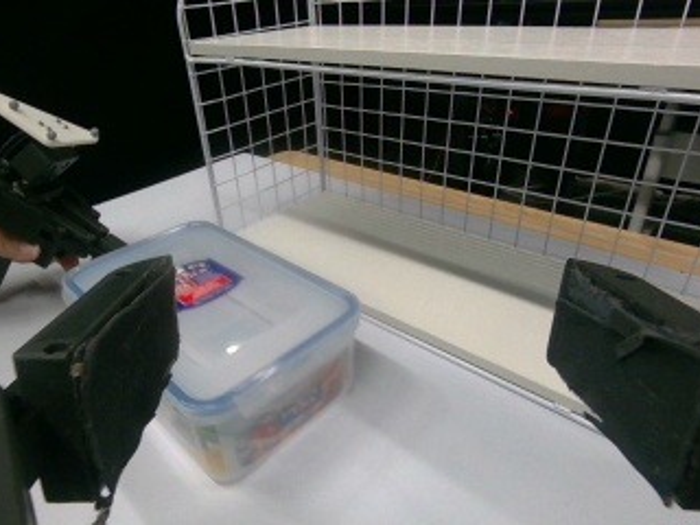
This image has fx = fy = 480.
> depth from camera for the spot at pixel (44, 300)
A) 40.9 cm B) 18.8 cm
A
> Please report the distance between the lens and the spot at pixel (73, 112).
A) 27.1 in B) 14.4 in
A
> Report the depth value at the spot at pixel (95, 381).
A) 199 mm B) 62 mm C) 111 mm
B
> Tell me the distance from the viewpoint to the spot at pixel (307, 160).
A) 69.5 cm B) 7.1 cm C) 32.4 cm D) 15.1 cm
A
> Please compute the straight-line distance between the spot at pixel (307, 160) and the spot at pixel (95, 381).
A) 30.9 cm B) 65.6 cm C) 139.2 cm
B
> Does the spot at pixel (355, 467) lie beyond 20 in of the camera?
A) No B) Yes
A
